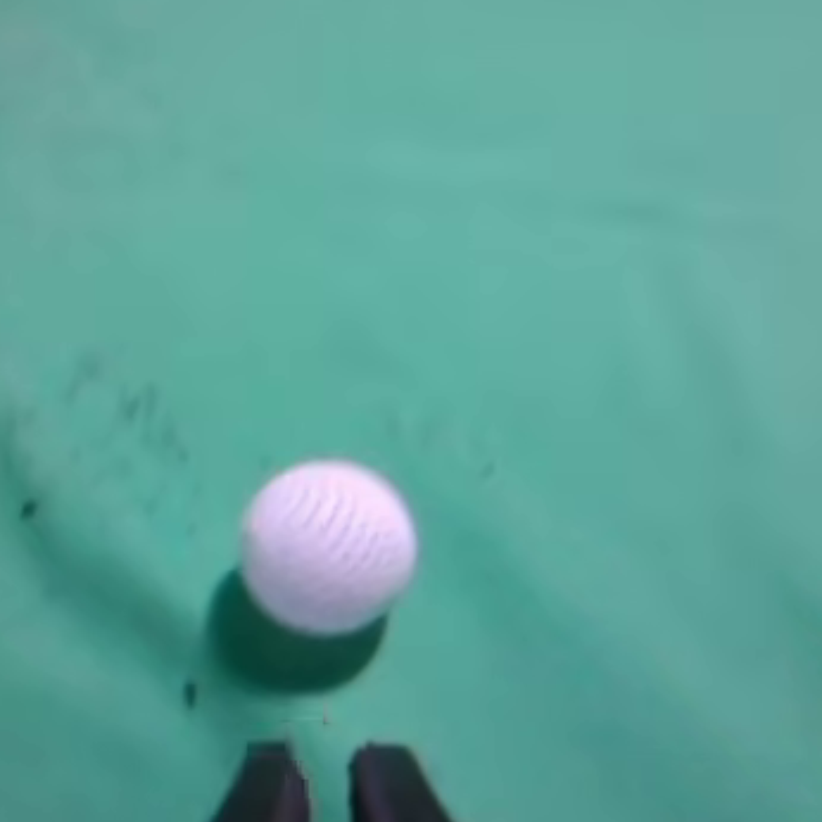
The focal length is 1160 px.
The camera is 10.1 inches above the table.
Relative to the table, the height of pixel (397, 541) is 1.1 inches.
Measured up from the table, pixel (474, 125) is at 0.0 inches.
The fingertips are 5.4 inches off the table.
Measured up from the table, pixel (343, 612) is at 1.0 inches.
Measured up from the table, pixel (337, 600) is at 1.1 inches.
